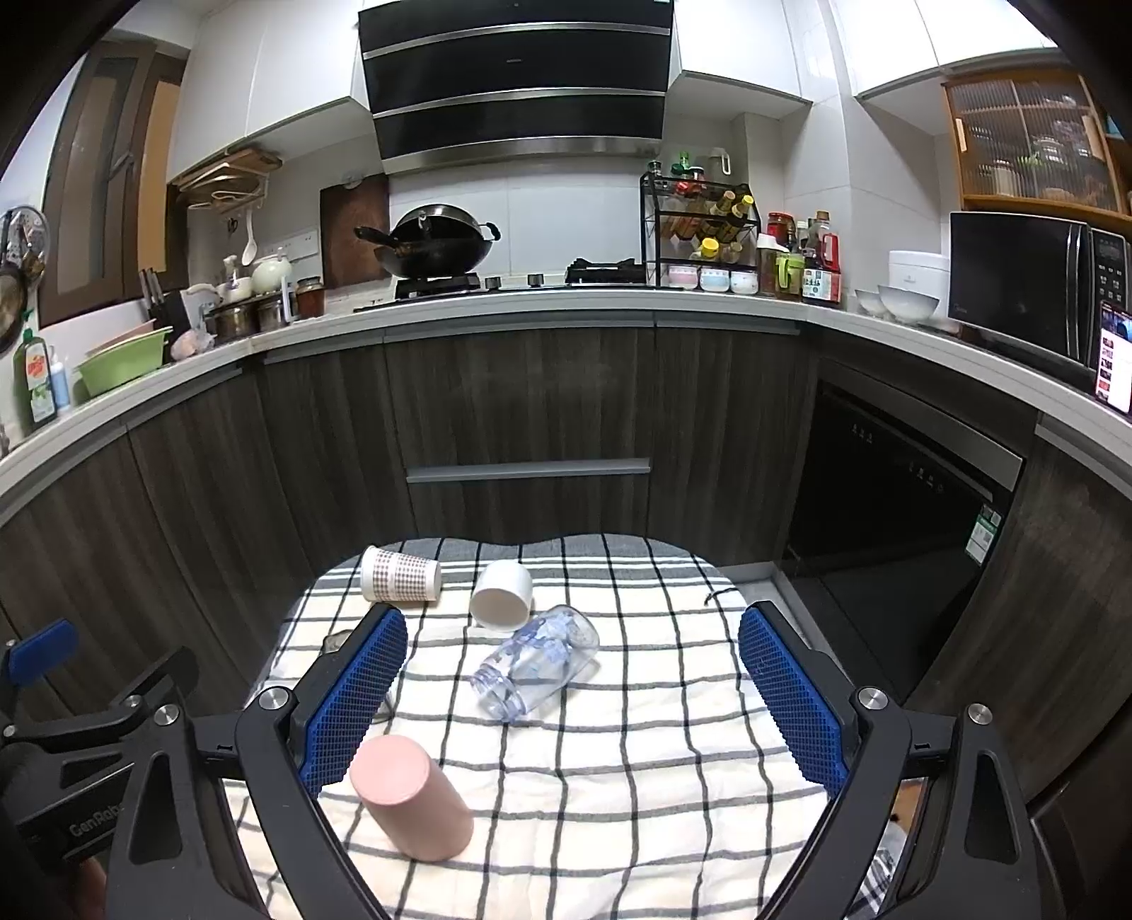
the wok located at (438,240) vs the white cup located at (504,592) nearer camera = the white cup
